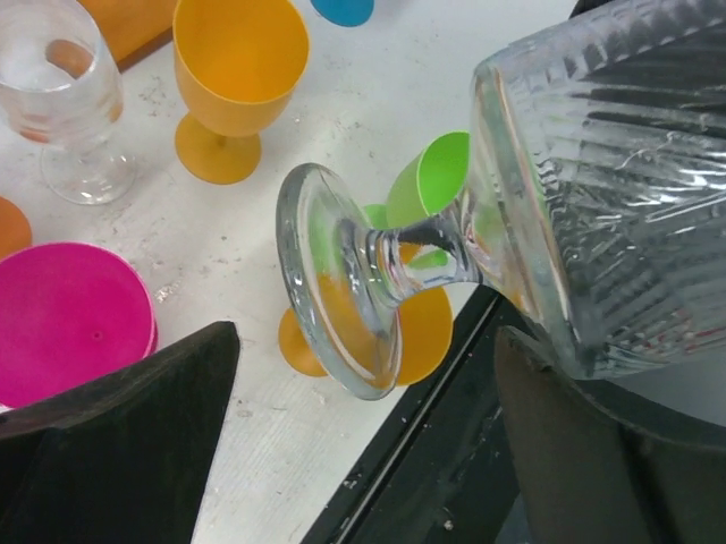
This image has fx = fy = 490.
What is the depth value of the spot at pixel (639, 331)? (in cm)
7.7cm.
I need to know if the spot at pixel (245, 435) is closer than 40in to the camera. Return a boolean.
True
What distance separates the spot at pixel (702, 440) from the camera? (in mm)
63mm.
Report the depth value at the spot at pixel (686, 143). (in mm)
69mm.
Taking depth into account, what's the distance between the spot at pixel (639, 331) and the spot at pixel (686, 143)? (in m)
0.030m.
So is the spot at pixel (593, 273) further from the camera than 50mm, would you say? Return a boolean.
True
